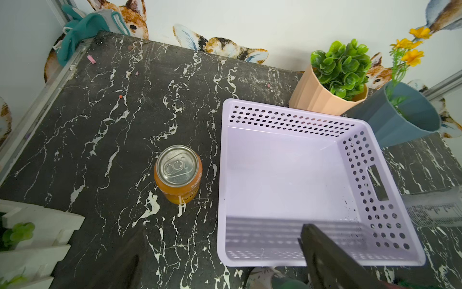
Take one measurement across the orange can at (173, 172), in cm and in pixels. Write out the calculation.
Real span ≈ 6.0 cm
Endpoints: (154, 167), (200, 180)
Span in pixels = √((200 − 154)² + (180 − 167)²) = 48 px
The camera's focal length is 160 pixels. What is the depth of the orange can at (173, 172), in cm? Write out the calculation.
Depth = focal length × real span / span in pixels = 160 × 6.0 / 48 = 20.0 cm
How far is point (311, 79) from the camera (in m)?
0.345
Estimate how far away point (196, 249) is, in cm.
27.1
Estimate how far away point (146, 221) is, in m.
0.274
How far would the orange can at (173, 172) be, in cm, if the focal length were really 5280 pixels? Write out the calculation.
Depth = focal length × real span / span in pixels = 5280 × 6.0 / 48 = 660.0 cm
